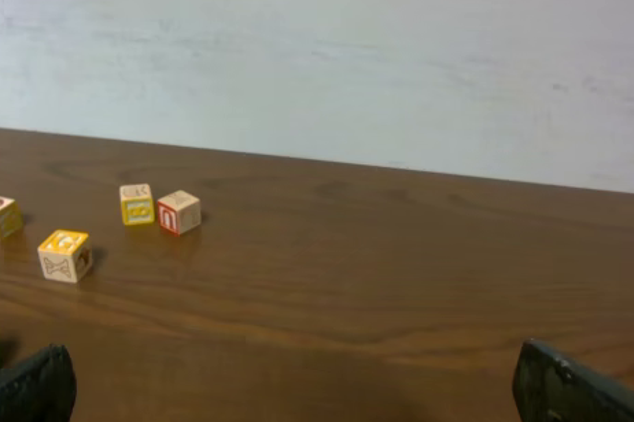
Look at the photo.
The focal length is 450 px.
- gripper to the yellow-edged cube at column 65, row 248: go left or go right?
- Left.
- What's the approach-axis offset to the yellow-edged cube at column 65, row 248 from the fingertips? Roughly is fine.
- 9 inches.
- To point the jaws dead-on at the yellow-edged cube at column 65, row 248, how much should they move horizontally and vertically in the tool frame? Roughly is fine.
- 7 inches to the left, 4 inches down.
